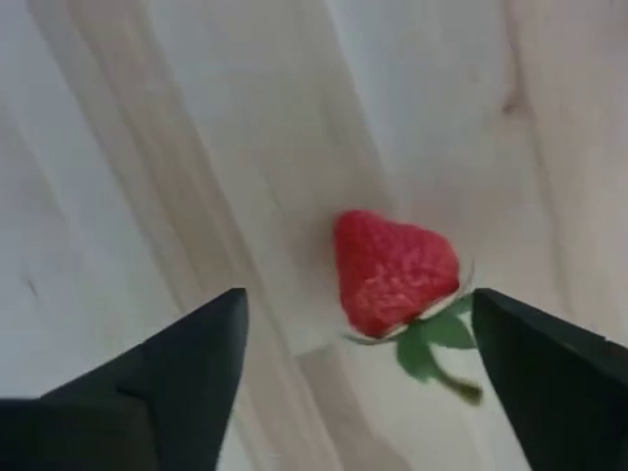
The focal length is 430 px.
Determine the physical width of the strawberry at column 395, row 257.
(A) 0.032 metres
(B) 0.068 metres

(A) 0.032 metres

